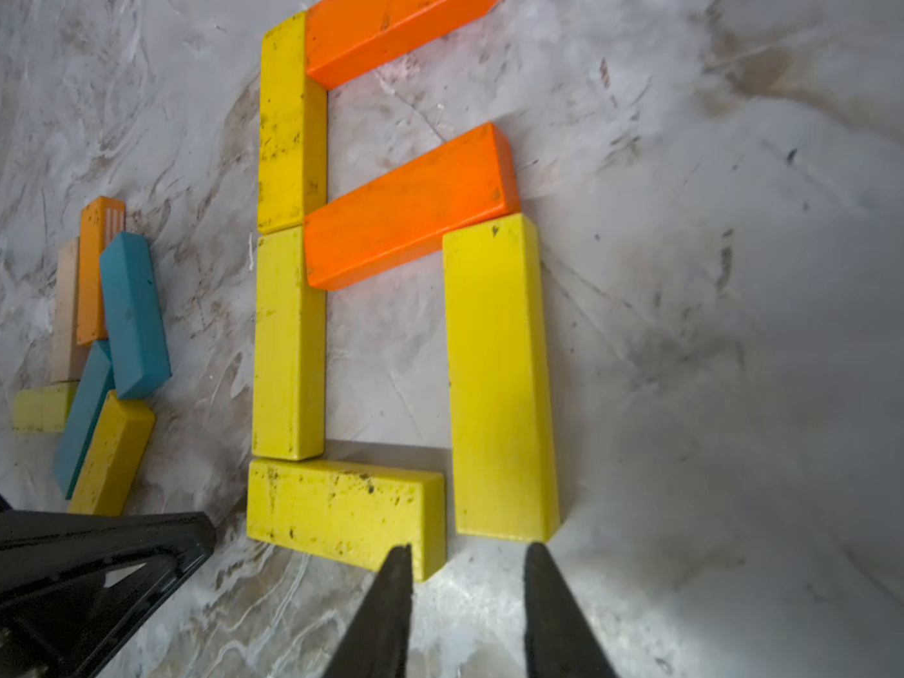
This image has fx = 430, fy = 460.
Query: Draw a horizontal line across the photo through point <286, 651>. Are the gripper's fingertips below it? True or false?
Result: False
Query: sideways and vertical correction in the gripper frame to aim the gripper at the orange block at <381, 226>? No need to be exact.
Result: Left 3cm, up 5cm
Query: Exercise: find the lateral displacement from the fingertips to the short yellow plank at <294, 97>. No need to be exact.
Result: Left 8cm
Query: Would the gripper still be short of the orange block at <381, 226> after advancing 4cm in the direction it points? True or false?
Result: True
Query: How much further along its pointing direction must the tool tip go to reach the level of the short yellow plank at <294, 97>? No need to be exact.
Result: 15cm
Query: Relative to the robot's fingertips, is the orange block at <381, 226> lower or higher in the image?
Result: Higher
